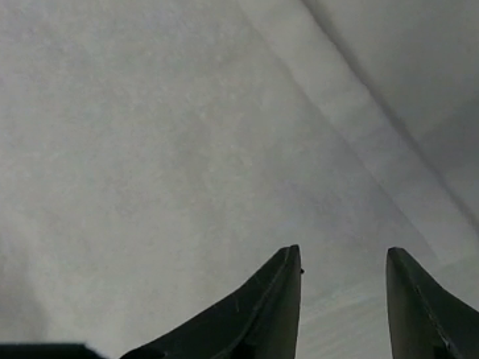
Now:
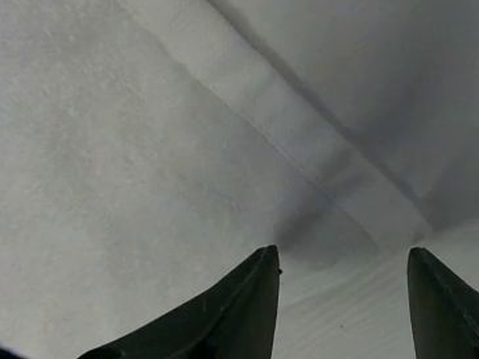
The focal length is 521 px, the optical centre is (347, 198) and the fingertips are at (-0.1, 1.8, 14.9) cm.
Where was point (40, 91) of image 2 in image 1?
[182, 97]
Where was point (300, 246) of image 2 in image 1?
[369, 249]
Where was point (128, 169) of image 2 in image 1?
[237, 168]
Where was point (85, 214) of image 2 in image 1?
[192, 203]
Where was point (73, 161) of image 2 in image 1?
[193, 157]
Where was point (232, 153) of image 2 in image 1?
[326, 163]
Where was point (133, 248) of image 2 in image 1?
[226, 237]
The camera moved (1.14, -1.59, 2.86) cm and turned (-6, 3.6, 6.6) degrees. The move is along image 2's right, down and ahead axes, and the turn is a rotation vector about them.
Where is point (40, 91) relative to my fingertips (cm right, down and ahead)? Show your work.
Match in image 1: (182, 97)
Lens distortion: small
Corrected for the turn = (182, 97) rotated by (6, -3.6, -6.6) degrees = (126, 59)
Shift in x = 126 - 40 = 86 px
Pixels from centre = 126 - 347 = -221 px
Depth = (focal length * move right - pixels from centre * move ahead) / shift = (521 * 1.14 - (-221) * 2.86) / 86 = (593.94 - (-632.06)) / 86 = 1226 / 86 = 14.3 cm
Right of the camera = (x - centre x) * depth / focal length = (40 - 347) * 14.3 / 521 = -8.4 cm
Down from the camera = (y - centre y) * depth / focal length = (91 - 198) * 14.3 / 521 = -2.9 cm
Offset = (right, down, depth) - fingertips = (-8.4, -2.9, 14.3) - (-0.1, 1.8, 14.9) = (-8.3, -4.7, -0.6) cm
Between the fingers? no
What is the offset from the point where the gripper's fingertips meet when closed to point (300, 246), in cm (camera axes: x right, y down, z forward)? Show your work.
Match in image 1: (369, 249)
Lens distortion: small
Corrected for the turn = (369, 249) rotated by (6, -3.6, -6.6) degrees = (339, 193)
Shift in y = 193 - 246 = -53 px
Pixels from centre = 193 - 198 = -5 px
Depth = (focal length * move down - pixels from centre * move ahead) / shift = (521 * (-1.59) - (-5) * 2.86) / (-53) = (-828.39 - (-14.3)) / (-53) = -814.09 / (-53) = 15.4 cm
Right of the camera = (x - centre x) * depth / focal length = (300 - 347) * 15.4 / 521 = -1.4 cm
Down from the camera = (y - centre y) * depth / focal length = (246 - 198) * 15.4 / 521 = 1.4 cm
Offset = (right, down, depth) - fingertips = (-1.4, 1.4, 15.4) - (-0.1, 1.8, 14.9) = (-1.3, -0.4, 0.5) cm
Between the fingers? maybe
